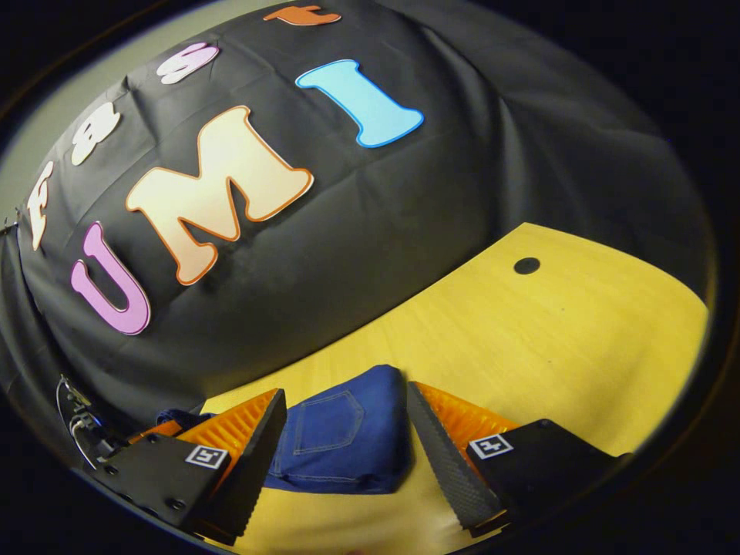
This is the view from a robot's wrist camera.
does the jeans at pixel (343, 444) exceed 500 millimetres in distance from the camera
No.

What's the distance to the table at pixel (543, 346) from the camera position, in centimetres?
29.9 centimetres from the camera.

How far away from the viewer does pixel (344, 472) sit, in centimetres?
I'd estimate 23.2 centimetres.

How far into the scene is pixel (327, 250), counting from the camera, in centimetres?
50.6 centimetres, roughly.

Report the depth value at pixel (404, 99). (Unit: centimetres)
About 43.6 centimetres from the camera.

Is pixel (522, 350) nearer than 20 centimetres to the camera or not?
No.

